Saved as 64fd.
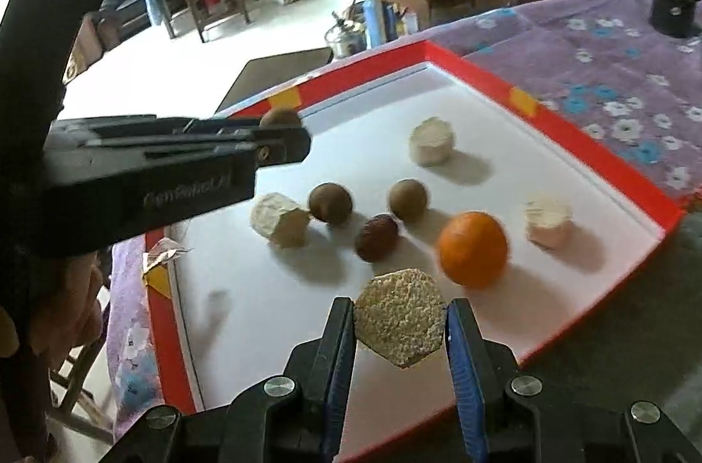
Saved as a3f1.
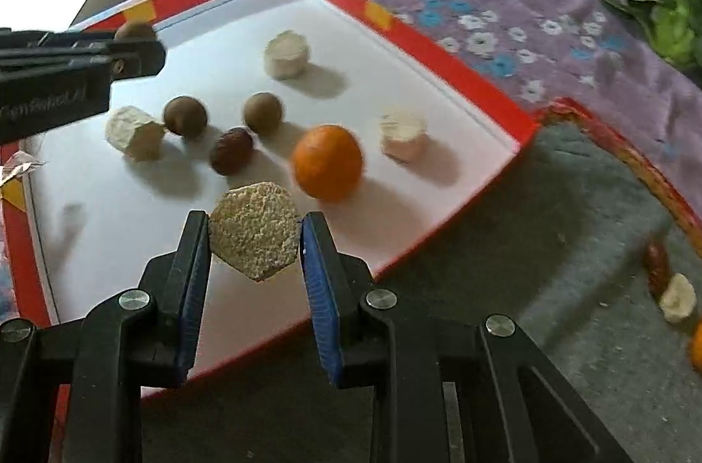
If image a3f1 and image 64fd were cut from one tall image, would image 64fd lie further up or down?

up

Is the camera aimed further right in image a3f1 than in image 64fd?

yes

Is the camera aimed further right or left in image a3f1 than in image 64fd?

right

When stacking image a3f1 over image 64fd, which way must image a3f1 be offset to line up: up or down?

down

